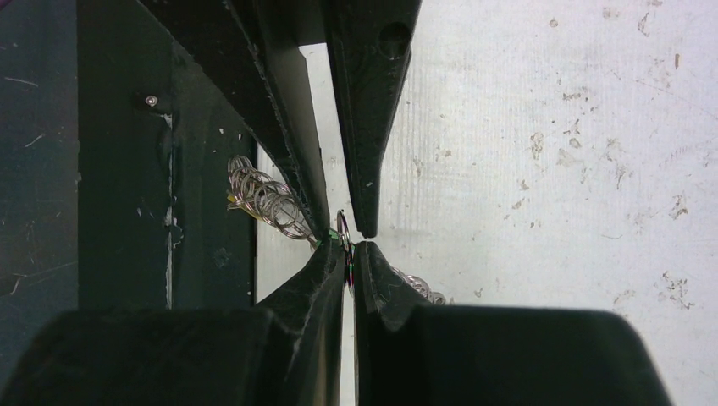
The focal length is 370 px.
point (24, 98) depth: 0.279m
nearest to cam (point (299, 314)|point (390, 192)): point (299, 314)
point (151, 167) depth estimate: 0.284m
larger camera distance point (279, 291) or point (348, 297): point (348, 297)
point (552, 200) camera distance: 0.299m
